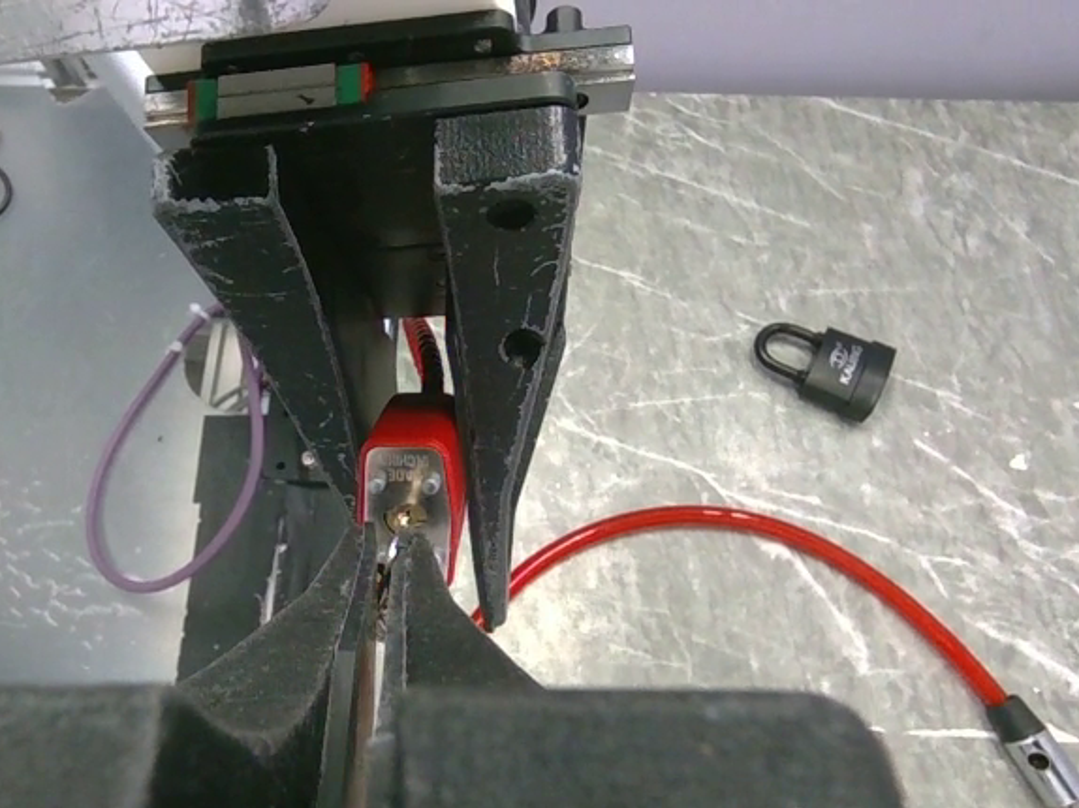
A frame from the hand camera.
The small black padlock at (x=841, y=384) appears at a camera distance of 554mm.
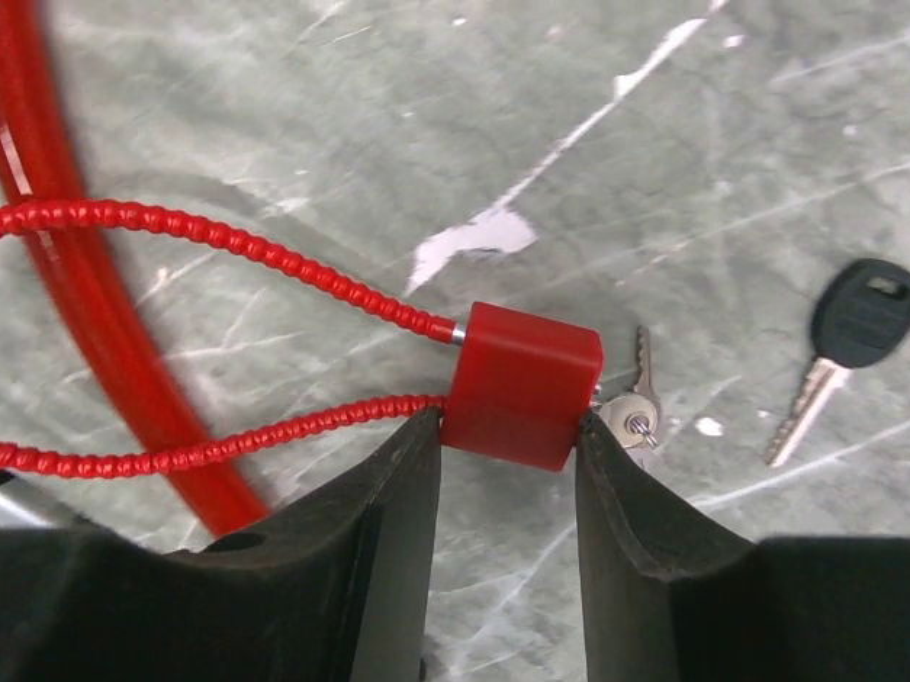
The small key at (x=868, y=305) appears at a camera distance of 160mm.
